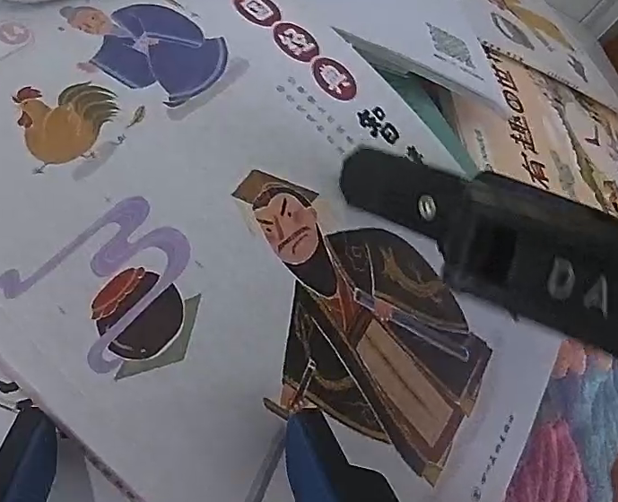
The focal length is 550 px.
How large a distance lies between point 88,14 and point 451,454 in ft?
0.567

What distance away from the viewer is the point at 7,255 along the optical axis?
10.9cm

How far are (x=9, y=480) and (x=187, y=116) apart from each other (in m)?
0.107

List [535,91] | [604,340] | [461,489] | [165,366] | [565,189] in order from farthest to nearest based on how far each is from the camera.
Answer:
1. [535,91]
2. [565,189]
3. [461,489]
4. [165,366]
5. [604,340]

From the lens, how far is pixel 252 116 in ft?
0.529

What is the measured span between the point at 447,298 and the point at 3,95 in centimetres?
14.6

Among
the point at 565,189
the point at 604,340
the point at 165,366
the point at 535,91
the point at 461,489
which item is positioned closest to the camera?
the point at 604,340

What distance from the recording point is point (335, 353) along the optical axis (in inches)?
5.77

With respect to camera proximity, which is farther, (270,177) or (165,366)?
(270,177)

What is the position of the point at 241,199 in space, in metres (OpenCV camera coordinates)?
(-0.018, -0.014, 0.148)

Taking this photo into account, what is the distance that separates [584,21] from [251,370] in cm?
60.2

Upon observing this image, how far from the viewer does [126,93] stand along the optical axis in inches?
5.58

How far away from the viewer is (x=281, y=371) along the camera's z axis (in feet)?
0.445

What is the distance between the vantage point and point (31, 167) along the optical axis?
0.119m

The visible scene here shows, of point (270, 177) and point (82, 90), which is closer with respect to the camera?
point (82, 90)

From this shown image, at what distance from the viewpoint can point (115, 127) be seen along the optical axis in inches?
5.34

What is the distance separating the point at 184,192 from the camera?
13.9 cm

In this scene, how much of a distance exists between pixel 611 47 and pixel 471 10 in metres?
0.351

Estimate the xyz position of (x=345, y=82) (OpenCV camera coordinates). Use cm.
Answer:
(1.5, -5.9, 18.8)

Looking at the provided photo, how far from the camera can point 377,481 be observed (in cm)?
9.5

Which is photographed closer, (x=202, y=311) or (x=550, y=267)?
(x=550, y=267)

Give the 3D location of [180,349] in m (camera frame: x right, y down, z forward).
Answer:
(-0.029, 0.023, 0.124)

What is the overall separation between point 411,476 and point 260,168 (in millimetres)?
98
